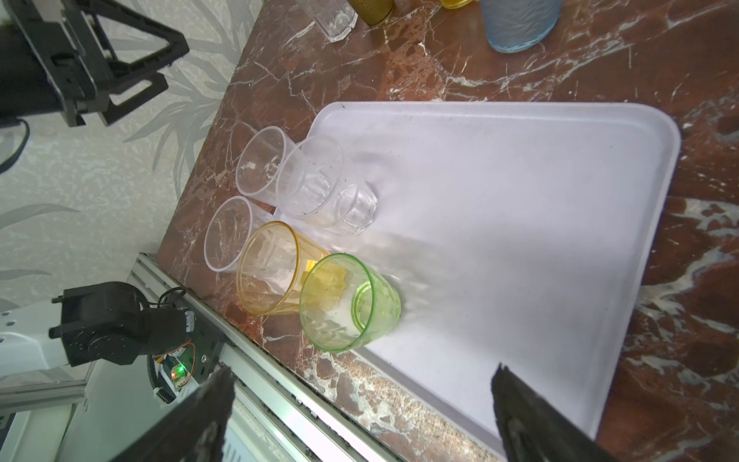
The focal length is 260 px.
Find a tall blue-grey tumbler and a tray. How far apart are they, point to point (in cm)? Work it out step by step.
Tall blue-grey tumbler: pixel (519, 21), depth ≈ 24.8 cm
Tray: pixel (509, 235), depth ≈ 23.1 cm
Gap across the image ≈ 19.1 cm
Depth gap = 24.8 - 23.1 = 1.7 cm
Total distance = sqrt(gap across the image^2 + depth gap^2) = sqrt(19.1^2 + 1.7^2) = 19.2 cm
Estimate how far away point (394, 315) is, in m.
0.241
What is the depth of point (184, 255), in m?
0.515
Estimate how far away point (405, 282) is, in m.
0.267
